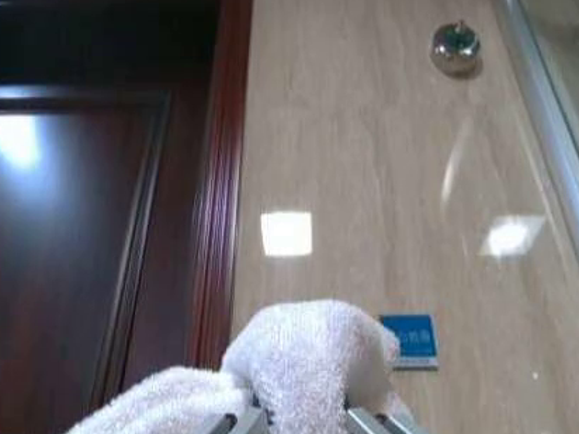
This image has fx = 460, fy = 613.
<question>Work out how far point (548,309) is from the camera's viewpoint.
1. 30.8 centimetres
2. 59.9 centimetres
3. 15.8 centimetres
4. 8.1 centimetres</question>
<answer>2.</answer>
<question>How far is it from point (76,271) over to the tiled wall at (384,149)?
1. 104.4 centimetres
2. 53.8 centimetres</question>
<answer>2.</answer>
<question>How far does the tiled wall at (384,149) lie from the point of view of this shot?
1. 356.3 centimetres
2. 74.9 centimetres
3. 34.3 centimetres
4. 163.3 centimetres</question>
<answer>2.</answer>
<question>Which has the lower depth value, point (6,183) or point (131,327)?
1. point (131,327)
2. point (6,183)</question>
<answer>1.</answer>
